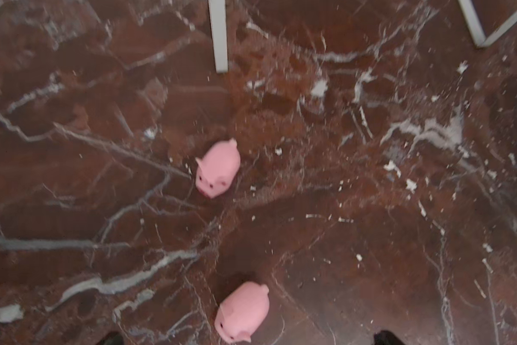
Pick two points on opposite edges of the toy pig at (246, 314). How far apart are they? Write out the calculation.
Actual size ≈ 3.2 cm
Opposite edges: (224, 300), (261, 323)
Apparent size = √((261 − 224)² + (323 − 300)²) = 44 px
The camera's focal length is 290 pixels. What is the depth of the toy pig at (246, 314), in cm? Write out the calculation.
Depth = focal length × actual size / apparent size = 290 × 3.2 / 44 = 21.1 cm
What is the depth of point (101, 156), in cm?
26.9
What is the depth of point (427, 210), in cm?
26.6
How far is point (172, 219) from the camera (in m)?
0.256
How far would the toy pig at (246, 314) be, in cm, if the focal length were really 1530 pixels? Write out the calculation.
Depth = focal length × actual size / apparent size = 1530 × 3.2 / 44 = 111.3 cm
